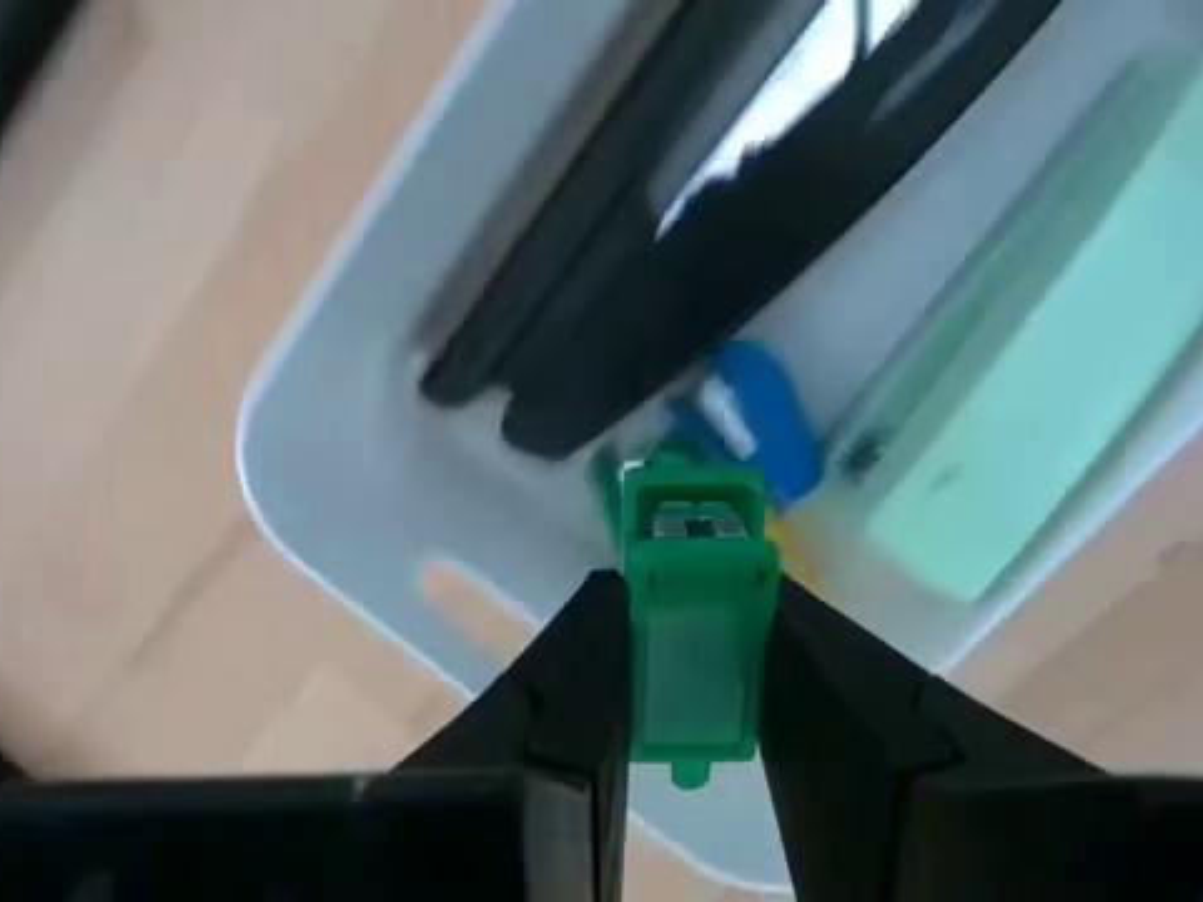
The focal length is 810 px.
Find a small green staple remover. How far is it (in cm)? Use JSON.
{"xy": [690, 615], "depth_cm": 8.9}
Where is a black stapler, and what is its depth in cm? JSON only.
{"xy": [730, 186], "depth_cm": 15.8}
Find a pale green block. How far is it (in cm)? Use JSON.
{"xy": [1068, 326], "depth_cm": 14.5}
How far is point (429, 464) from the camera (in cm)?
17.4
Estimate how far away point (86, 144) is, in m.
0.21
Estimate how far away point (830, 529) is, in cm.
18.8
